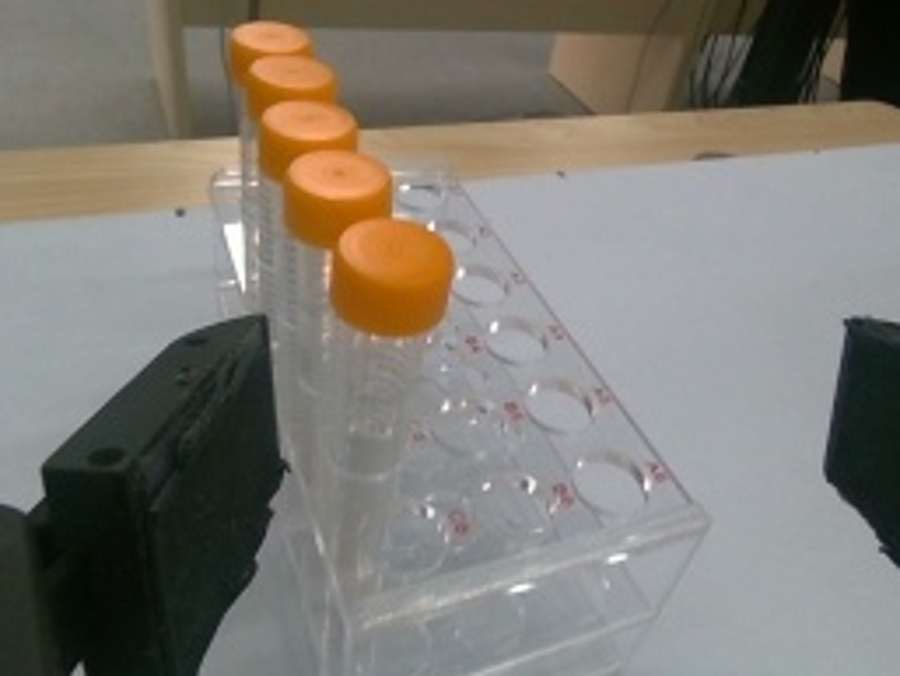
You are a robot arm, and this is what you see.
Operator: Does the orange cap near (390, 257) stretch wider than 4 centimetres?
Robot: Nope
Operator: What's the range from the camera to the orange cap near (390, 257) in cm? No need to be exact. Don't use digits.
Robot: Thirteen centimetres
